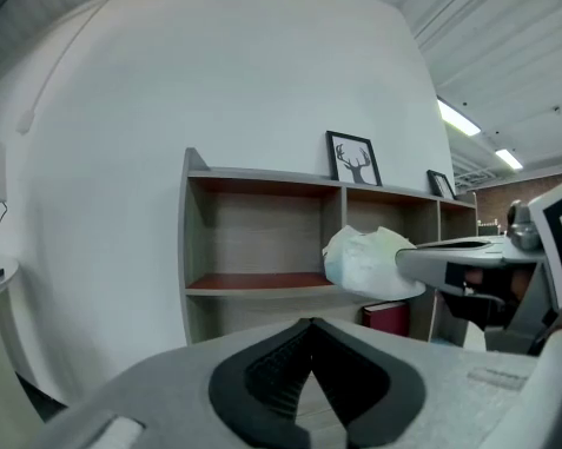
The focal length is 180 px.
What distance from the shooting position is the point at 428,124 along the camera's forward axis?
22.16 inches

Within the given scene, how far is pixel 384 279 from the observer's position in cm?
14.7

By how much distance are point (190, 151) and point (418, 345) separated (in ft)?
1.32

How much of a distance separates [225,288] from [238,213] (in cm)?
19.4

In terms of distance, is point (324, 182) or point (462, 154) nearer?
point (324, 182)

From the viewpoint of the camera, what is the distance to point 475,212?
0.41 metres

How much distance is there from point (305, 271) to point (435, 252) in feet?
1.20

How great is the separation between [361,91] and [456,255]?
2.266 feet

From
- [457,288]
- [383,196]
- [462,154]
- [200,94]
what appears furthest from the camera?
[462,154]

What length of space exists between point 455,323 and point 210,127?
108.6 cm

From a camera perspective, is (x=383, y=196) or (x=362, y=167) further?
(x=362, y=167)

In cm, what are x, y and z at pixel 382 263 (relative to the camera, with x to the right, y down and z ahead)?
(9.8, 3.8, 15.2)

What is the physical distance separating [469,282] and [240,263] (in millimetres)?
435

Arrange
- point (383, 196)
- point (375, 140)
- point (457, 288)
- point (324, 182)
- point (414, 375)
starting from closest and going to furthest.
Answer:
point (414, 375), point (457, 288), point (324, 182), point (383, 196), point (375, 140)

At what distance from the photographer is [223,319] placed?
421 mm

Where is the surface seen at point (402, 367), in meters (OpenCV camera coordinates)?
(0.042, 0.053, 0.044)

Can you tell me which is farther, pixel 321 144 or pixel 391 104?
pixel 391 104

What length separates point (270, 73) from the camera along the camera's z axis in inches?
19.10

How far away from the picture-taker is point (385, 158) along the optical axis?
51.3 cm

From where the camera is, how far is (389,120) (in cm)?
53.0

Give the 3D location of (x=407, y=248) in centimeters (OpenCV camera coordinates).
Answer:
(13.0, 2.4, 15.5)

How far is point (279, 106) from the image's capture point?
0.48m

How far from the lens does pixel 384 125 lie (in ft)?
1.72
